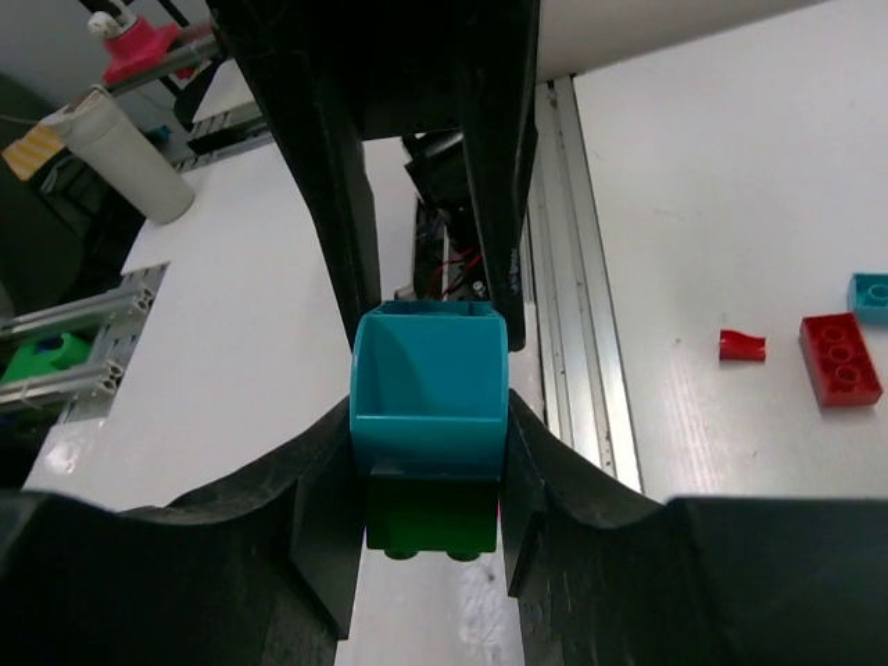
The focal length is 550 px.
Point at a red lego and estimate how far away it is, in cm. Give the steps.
Position in the image: (842, 373)
Edge pixels: (825, 315), (853, 405)
Size in the image = sqrt((853 - 825)^2 + (405 - 315)^2) = 94 px
Physical size ≈ 6.6 cm
Distance from the camera = focal length * physical size / size in the image = 550 * 6.6 / 94 = 38.6 cm
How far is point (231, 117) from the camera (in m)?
0.967
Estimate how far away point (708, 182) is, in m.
0.512
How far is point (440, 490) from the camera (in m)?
0.121
